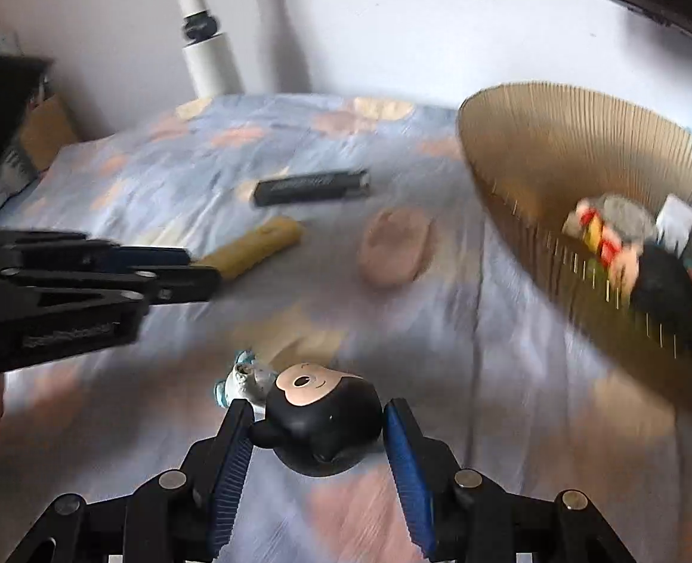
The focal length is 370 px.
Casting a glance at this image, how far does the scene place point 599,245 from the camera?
0.139 metres

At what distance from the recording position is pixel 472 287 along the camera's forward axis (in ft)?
0.602

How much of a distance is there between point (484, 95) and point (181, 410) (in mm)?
239

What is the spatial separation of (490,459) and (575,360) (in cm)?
6.6

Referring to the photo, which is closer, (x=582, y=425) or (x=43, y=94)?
(x=582, y=425)

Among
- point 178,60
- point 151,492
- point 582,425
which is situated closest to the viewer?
point 151,492

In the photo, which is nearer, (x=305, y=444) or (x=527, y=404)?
(x=305, y=444)

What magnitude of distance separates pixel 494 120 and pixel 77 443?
0.298 metres

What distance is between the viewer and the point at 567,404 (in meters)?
0.133

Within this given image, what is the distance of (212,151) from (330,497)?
11.66 inches

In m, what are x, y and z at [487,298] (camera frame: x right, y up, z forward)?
(0.072, -0.008, 0.178)

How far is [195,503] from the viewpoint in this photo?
0.064 meters

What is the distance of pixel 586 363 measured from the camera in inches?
5.71

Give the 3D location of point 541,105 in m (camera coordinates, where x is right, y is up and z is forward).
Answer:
(0.141, 0.127, 0.214)

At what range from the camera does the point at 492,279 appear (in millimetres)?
186

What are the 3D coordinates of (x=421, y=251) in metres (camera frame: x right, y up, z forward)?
(0.040, 0.016, 0.193)

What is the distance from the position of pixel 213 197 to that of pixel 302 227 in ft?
0.304

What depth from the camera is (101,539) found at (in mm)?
50

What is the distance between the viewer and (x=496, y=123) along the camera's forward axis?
0.199m

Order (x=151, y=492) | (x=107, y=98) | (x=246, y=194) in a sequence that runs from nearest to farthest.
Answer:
(x=151, y=492) → (x=246, y=194) → (x=107, y=98)

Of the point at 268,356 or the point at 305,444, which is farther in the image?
the point at 268,356

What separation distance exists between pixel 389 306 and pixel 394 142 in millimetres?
177

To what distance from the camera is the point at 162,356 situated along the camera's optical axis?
0.572ft
